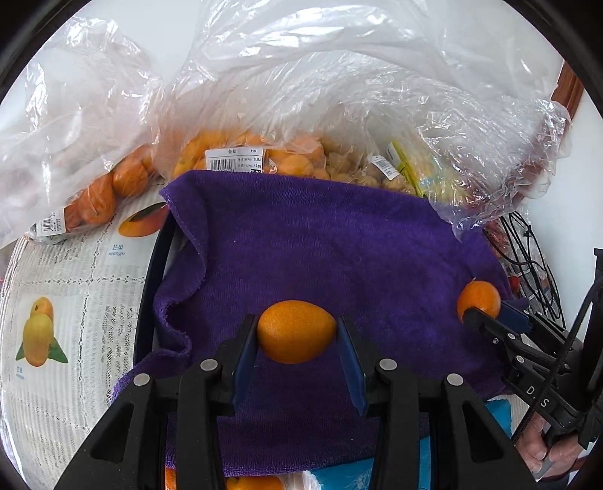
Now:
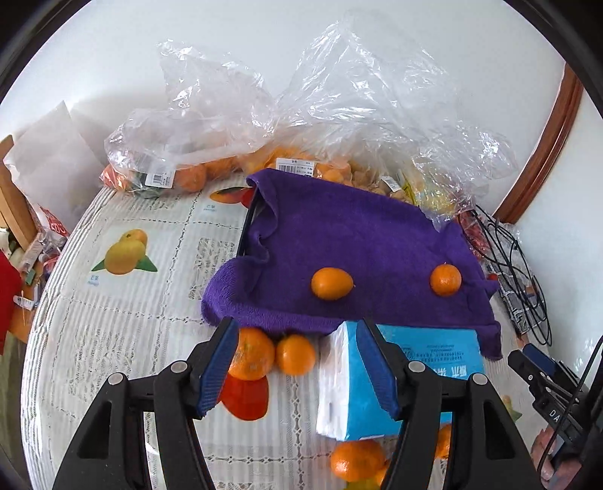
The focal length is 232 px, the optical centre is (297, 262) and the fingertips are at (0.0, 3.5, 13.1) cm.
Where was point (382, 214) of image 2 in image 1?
[374, 214]
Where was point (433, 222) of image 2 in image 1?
[453, 227]
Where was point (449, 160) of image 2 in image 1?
[481, 134]
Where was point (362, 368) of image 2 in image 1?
out of view
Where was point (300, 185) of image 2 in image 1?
[243, 189]
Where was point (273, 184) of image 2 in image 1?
[200, 194]
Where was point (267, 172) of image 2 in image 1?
[189, 177]
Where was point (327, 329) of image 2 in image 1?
[301, 469]
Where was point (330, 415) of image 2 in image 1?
out of view
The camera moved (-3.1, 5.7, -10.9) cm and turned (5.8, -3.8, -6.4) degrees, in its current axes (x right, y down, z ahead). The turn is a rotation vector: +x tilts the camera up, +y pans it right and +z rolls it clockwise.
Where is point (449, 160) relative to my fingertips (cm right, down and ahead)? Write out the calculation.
Match in image 1: (481, 134)
Lens distortion: too large to triangulate
Estimated depth ≈ 22.0 cm
Right of the camera ≈ 18.8 cm
Down from the camera ≈ -12.6 cm
From the fingertips = (right, down, depth) - fingertips = (18.8, -12.6, 22.0) - (0.0, 3.5, 13.1) = (18.8, -16.1, 8.9) cm
Between the fingers? no
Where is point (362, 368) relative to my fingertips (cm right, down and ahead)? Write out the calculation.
Match in image 1: out of view, so can't triangulate
Estimated depth ≈ 13.9 cm
Right of the camera ≈ 4.3 cm
Down from the camera ≈ 7.1 cm
From the fingertips = (right, down, depth) - fingertips = (4.3, 7.1, 13.9) - (0.0, 3.5, 13.1) = (4.3, 3.6, 0.8) cm
Between the fingers? no
